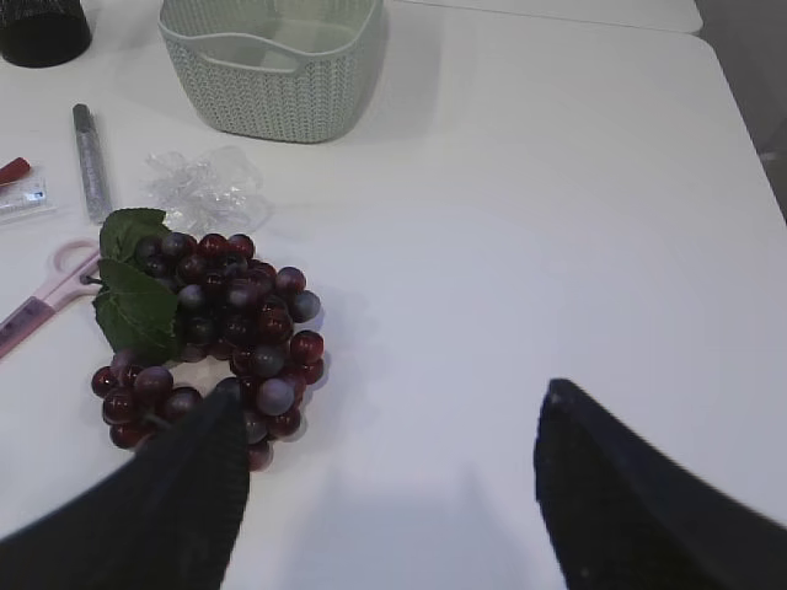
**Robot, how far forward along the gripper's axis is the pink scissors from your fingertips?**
25.5 cm

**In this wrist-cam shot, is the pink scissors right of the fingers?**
No

